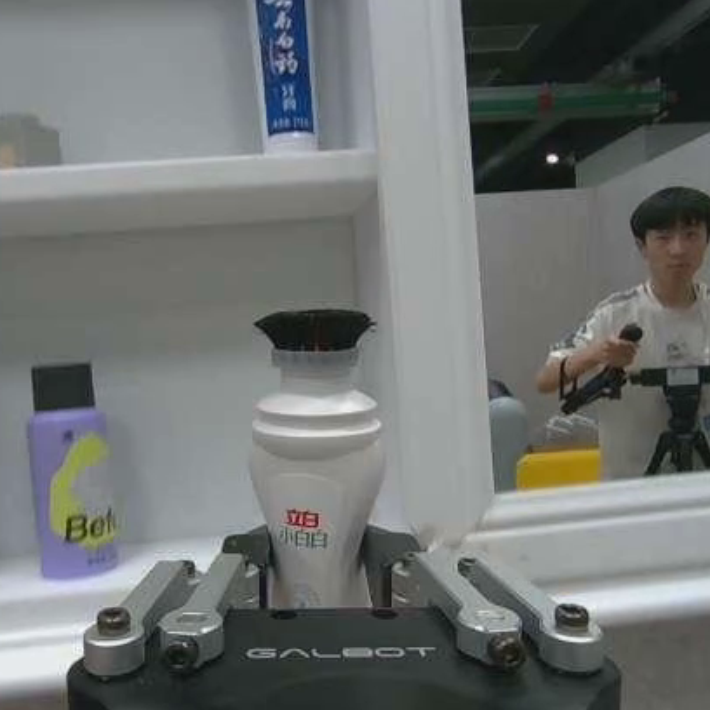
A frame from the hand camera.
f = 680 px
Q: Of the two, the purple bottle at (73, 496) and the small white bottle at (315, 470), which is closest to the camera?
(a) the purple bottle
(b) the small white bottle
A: (b) the small white bottle
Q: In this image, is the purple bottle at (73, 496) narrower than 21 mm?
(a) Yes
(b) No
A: (b) No
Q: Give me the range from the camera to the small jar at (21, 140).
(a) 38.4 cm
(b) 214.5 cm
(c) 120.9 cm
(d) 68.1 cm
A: (a) 38.4 cm
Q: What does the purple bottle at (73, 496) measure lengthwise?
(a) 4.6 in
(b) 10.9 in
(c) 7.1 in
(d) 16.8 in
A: (a) 4.6 in
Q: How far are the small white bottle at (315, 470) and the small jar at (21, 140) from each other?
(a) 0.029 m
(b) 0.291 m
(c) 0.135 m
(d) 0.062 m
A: (b) 0.291 m
